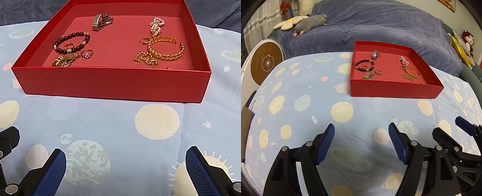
As for the spot at pixel (x=155, y=185) and the gold cuff at (x=166, y=49), the farther away is the gold cuff at (x=166, y=49).
As for the gold watch at (x=64, y=60) and the shallow red box at (x=112, y=84), the farther away is the gold watch.
As for the spot at pixel (x=35, y=159) and the spot at pixel (x=63, y=114), the farther away is the spot at pixel (x=63, y=114).
As for the spot at pixel (x=68, y=57) and the spot at pixel (x=95, y=71), the farther away is the spot at pixel (x=68, y=57).
As for the spot at pixel (x=155, y=141) and the spot at pixel (x=0, y=57), the farther away is the spot at pixel (x=0, y=57).
The estimated distance from the gold watch at (x=64, y=60) to the shallow red box at (x=112, y=84) is 11cm.
